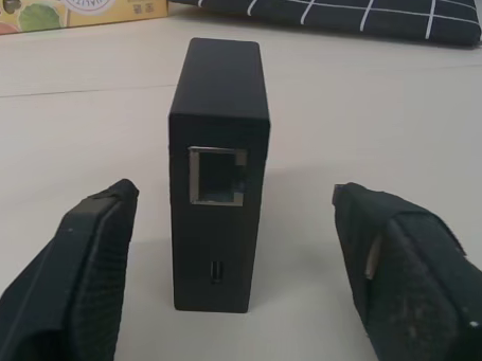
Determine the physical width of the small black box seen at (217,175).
2.0 cm

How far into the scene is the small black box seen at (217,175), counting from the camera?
8.8 cm

